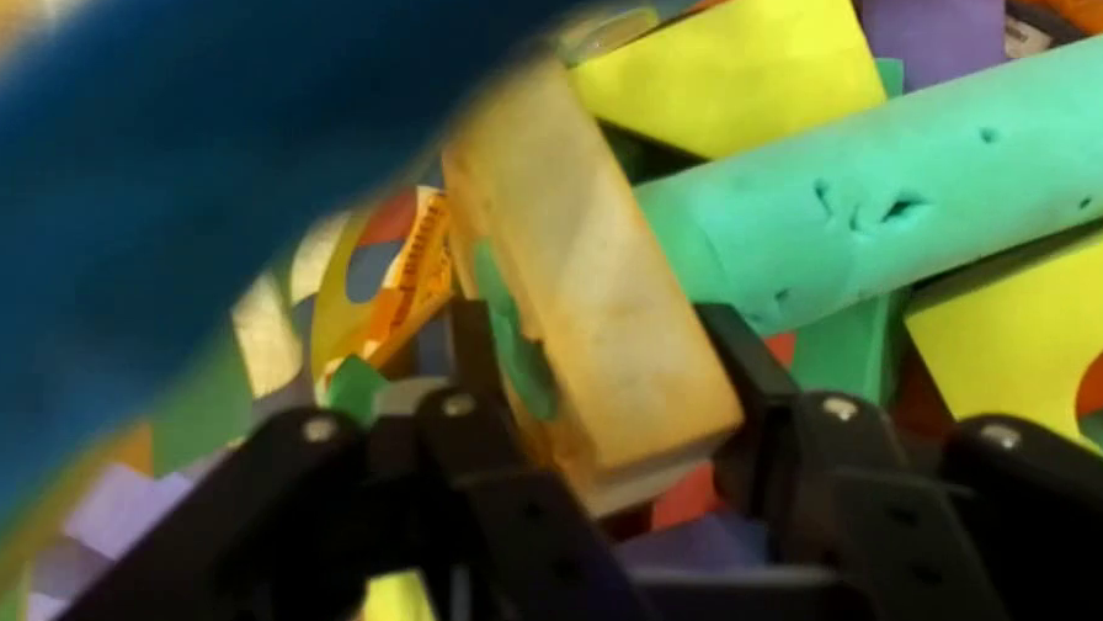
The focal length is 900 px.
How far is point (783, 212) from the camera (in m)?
0.172
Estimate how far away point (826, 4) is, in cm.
19.8
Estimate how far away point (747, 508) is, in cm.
14.1
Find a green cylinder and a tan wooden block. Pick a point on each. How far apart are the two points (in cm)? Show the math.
Green cylinder: pixel (934, 180), depth ≈ 16.7 cm
Tan wooden block: pixel (584, 216), depth ≈ 15.8 cm
Gap across the image ≈ 6.7 cm
Depth gap = 16.7 − 15.8 = 0.9 cm
Total distance = √(gap across the image² + depth gap²) = √(6.7² + 0.9²) = 6.8 cm
